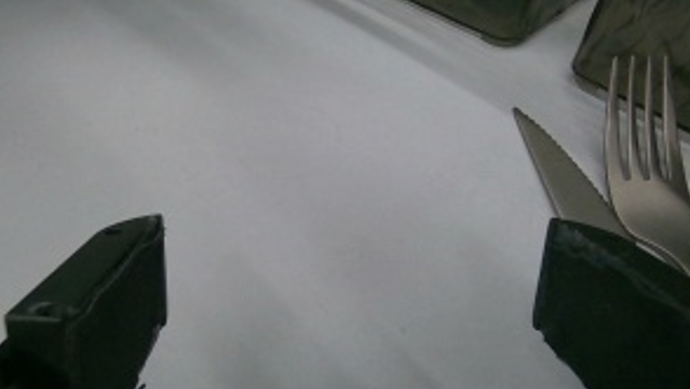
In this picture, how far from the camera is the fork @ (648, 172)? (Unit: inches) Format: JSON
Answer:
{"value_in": 6.7}
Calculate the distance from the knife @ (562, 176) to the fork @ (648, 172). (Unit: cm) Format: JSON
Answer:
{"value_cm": 2.6}
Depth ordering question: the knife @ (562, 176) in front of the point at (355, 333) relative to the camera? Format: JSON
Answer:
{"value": false}
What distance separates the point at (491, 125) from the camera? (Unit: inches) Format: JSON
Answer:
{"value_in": 7.4}
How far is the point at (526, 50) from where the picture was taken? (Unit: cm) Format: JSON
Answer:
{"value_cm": 21.8}
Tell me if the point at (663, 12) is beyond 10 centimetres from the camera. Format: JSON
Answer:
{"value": true}
